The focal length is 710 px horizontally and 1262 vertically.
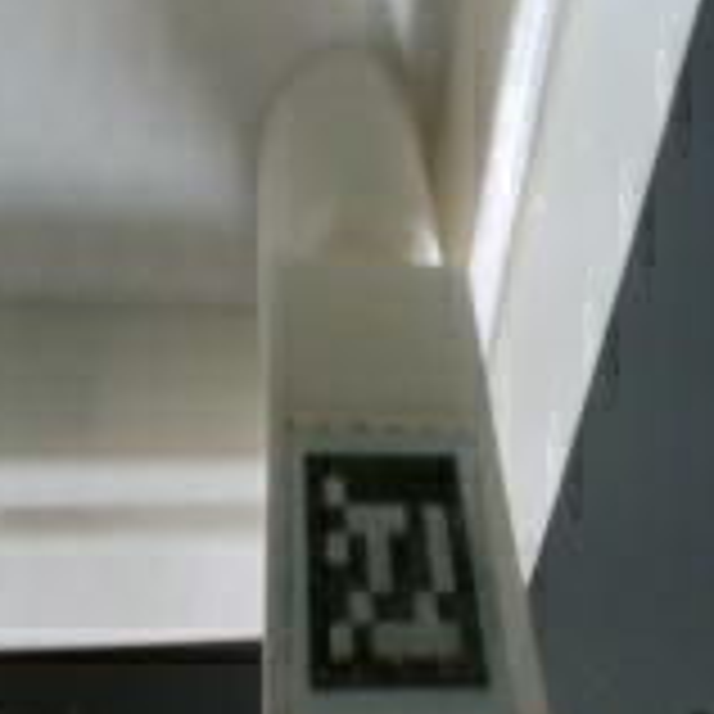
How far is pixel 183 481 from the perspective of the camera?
133 mm

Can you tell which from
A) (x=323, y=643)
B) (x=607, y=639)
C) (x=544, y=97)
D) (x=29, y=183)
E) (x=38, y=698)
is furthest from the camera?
(x=607, y=639)

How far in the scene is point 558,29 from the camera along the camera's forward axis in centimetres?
10.7

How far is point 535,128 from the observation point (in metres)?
0.113

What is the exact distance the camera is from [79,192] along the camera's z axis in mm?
135

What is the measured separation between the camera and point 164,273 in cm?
14.5

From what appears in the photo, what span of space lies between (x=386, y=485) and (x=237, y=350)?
2.49 inches

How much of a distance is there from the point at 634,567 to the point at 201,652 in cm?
12.8

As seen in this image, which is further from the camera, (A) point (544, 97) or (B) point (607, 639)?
(B) point (607, 639)

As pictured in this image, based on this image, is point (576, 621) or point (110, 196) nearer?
point (110, 196)

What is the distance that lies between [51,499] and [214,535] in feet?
0.099

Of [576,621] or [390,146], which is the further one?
[576,621]

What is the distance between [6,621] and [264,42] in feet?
0.271

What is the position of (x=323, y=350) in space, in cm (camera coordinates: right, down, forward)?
(-0.5, -0.1, 9.9)

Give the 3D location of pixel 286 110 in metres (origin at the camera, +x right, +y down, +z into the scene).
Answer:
(-0.013, -0.025, 0.131)

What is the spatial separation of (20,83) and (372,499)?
81mm

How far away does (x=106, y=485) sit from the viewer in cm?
13.0

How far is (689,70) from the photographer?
14.9cm

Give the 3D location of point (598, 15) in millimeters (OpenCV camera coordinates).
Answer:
(35, -28, 107)

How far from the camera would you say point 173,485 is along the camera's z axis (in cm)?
13.3

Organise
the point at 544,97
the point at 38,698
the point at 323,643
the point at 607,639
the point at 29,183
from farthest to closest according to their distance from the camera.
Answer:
the point at 607,639 > the point at 38,698 > the point at 29,183 > the point at 544,97 > the point at 323,643

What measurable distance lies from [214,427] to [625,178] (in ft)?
0.251

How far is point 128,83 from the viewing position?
12.8 cm
